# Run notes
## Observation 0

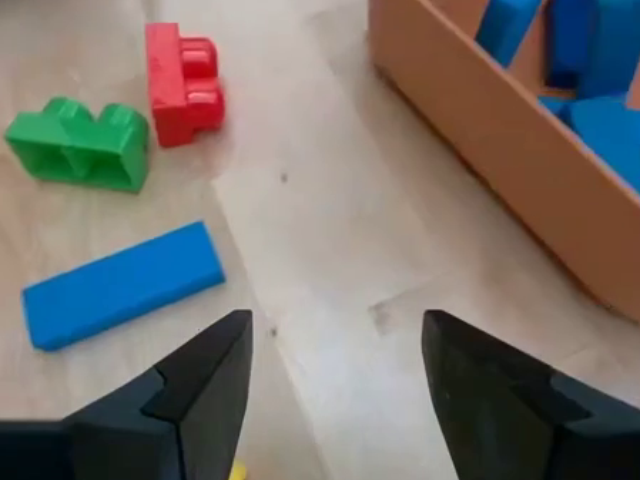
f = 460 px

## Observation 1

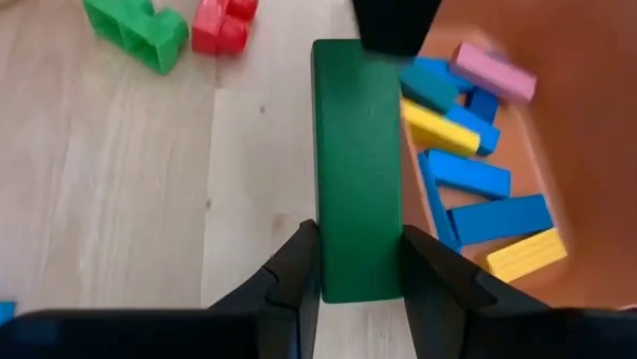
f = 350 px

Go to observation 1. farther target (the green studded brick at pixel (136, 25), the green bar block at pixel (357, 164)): green studded brick
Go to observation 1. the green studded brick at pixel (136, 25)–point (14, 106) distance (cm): 10.0
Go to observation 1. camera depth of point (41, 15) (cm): 26.2
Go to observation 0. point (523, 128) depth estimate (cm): 19.3
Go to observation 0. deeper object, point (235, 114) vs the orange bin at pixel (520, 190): point (235, 114)
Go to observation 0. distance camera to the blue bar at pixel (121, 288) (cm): 20.6
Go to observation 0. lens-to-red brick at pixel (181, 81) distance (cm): 23.8
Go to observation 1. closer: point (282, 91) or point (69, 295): point (69, 295)
